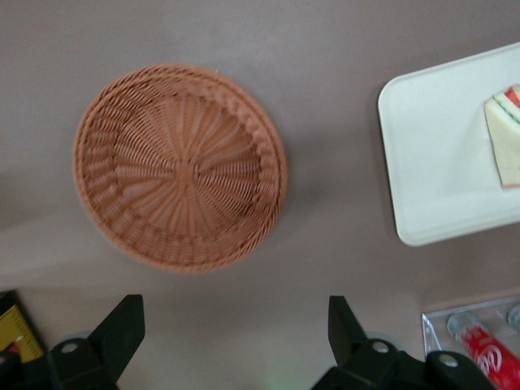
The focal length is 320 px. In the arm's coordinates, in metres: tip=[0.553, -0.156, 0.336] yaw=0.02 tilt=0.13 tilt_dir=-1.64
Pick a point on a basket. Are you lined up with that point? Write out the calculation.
Basket: pixel (181, 166)
Going straight down, the gripper lands at: (254, 172)
Offset right in the picture ~ -0.109 m
Offset up in the picture ~ 0.011 m
Picture right, in the arm's axes = (cos(yaw), sin(yaw)) = (cos(0.02), sin(0.02)) = (1.000, 0.020)
Picture up, in the arm's axes = (-sin(yaw), cos(yaw)) = (-0.020, 1.000)
Move = offset right * picture right + offset up * picture up = -0.109 * (1.000, 0.020) + 0.011 * (-0.020, 1.000) = (-0.109, 0.009) m
New position = tip + move = (0.553, -0.156) + (-0.109, 0.009) = (0.444, -0.147) m
Length of the move = sqrt((-0.109)**2 + 0.009**2) = 0.109 m
Lined up (within 0.02 m)? 0.109 >= 0.02, so no
